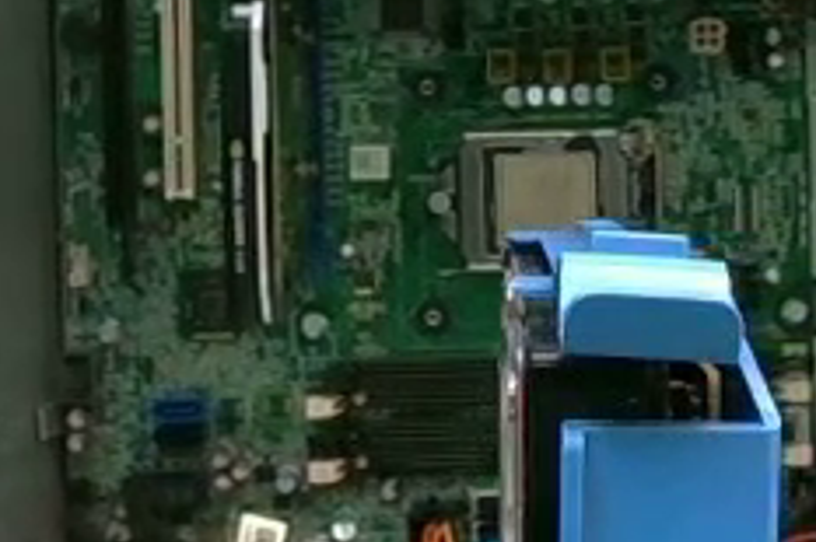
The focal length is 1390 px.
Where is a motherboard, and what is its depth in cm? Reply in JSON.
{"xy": [362, 47], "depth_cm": 45.0}
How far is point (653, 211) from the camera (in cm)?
45.0
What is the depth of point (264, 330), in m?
0.447
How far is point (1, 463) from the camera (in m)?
0.399
